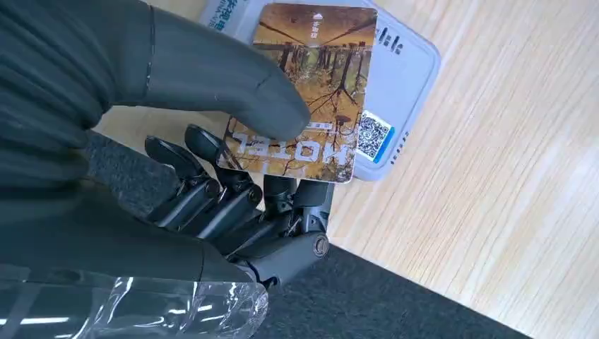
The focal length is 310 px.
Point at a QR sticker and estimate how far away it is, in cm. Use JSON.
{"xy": [372, 136], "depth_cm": 16.9}
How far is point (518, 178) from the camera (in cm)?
22.8
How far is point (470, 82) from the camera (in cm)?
20.9
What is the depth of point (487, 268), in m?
0.233
